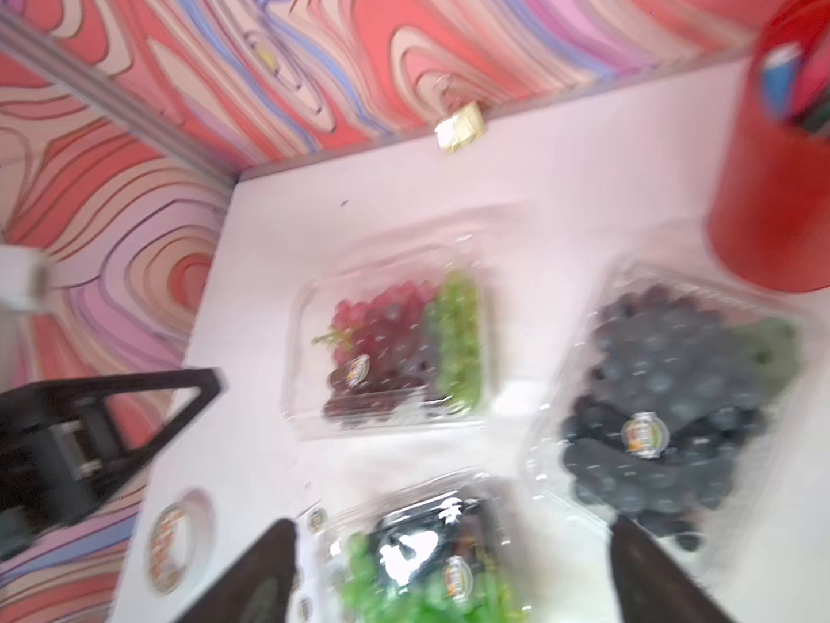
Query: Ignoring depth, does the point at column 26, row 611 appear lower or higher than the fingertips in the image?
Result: In the image, the point at column 26, row 611 appears lower than the fingertips.
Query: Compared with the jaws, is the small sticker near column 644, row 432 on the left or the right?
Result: Right, no doubt.
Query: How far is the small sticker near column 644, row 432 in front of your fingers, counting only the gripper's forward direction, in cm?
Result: 12.4 centimeters from the fingertips.
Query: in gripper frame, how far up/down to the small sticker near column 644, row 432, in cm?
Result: Move the gripper 7.9 centimeters down.
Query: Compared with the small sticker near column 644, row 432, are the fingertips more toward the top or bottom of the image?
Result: The fingertips are nearer the bottom of the image than the small sticker near column 644, row 432.
